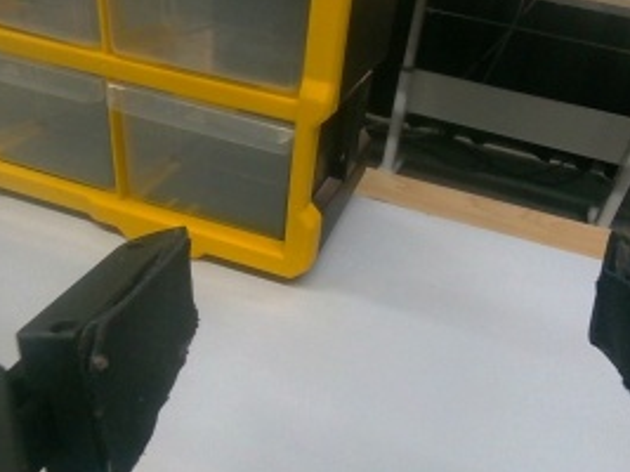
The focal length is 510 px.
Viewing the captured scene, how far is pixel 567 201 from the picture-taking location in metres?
1.811

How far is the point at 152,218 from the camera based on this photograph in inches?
13.19

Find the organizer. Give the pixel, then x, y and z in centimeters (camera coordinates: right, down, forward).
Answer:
[199, 102], at (-6.4, -7.4, 28.7)

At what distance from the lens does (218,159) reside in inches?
12.21

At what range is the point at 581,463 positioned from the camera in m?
0.241

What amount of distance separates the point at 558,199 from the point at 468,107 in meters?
0.501

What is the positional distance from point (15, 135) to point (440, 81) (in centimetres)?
151.6

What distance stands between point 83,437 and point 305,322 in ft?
0.782

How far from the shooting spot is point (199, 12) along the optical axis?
0.876 ft

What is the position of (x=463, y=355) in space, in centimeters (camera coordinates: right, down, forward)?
(8.7, 6.9, 29.5)

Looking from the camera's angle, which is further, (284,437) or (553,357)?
(553,357)

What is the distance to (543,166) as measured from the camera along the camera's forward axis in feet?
6.694

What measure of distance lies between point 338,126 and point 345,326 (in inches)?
4.88

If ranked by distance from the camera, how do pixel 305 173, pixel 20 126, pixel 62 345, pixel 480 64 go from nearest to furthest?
pixel 62 345, pixel 305 173, pixel 20 126, pixel 480 64

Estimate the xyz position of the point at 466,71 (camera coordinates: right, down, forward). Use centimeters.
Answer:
(52.3, -56.7, 173.9)

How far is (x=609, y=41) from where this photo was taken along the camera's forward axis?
5.165 ft

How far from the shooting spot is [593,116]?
1530 mm

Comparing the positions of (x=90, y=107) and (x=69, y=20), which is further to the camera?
(x=90, y=107)
